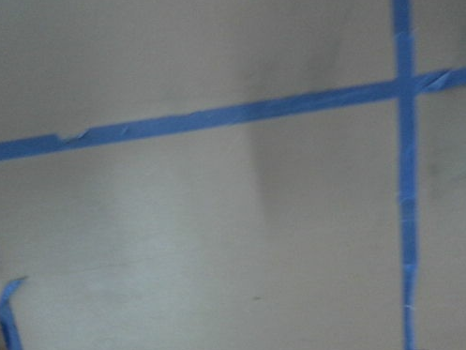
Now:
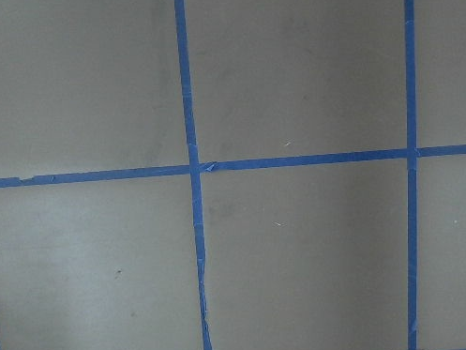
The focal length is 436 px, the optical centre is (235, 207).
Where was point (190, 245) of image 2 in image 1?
[393, 241]
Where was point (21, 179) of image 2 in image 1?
[61, 138]
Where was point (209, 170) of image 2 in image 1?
[435, 88]
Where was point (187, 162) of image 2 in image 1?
[392, 75]
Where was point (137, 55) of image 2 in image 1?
out of view
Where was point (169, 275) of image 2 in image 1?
[351, 299]
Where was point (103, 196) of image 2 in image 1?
[223, 159]
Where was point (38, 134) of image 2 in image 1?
[87, 41]
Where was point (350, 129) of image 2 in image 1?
out of view
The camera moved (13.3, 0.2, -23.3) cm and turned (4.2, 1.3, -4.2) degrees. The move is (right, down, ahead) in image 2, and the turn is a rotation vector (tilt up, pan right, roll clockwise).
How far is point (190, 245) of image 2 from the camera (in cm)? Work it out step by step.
Same point in image 1: (393, 241)
Lens distortion: small
With the camera's turn undone = (393, 241) rotated by (-4.2, -1.3, 4.2) degrees = (379, 284)
Disparity in x = 379 - 190 = 189 px
Pixels from centre = 379 - 235 = 144 px
Depth = (focal length × move right - pixels from centre × move ahead) / disparity = (436 × 13.3 - 144 × (-23.3)) / 189 = (5798.8 - (-3355.2)) / 189 = 9154 / 189 = 48.4 cm
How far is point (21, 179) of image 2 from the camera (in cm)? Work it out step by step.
Same point in image 1: (61, 138)
Lens distortion: small
With the camera's turn undone = (61, 138) rotated by (-4.2, -1.3, 4.2) degrees = (56, 157)
Disparity in x = 56 - 21 = 35 px
Pixels from centre = 56 - 235 = -179 px
Depth = (focal length × move right - pixels from centre × move ahead) / disparity = (436 × 13.3 - (-179) × (-23.3)) / 35 = (5798.8 - 4170.7) / 35 = 1628.1 / 35 = 46.5 cm
